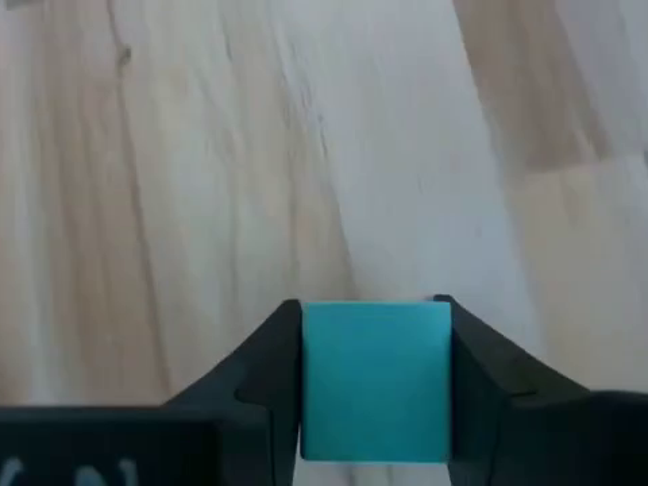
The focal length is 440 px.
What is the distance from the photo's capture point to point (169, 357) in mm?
109

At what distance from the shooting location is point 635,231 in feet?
0.350

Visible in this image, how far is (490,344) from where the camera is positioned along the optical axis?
0.080 metres

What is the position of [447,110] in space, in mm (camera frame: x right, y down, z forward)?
(31, -33, 111)

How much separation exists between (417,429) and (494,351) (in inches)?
0.81

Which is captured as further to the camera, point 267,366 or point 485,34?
point 485,34

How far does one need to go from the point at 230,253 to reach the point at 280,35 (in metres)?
0.058

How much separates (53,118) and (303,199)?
0.071 m

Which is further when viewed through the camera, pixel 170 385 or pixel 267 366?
pixel 170 385

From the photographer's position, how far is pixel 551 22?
11.2cm

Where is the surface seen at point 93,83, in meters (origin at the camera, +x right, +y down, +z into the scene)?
(-0.062, -0.043, 0.116)

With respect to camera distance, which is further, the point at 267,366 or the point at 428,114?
the point at 428,114

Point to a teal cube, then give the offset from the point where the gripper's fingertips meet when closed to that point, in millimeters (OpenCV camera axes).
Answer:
[374, 384], offset (1, 7, -26)

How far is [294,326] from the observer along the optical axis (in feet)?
0.293

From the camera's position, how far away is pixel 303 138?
0.112m

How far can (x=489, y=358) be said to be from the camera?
0.075 meters

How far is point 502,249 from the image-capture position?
108mm

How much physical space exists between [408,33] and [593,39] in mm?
46
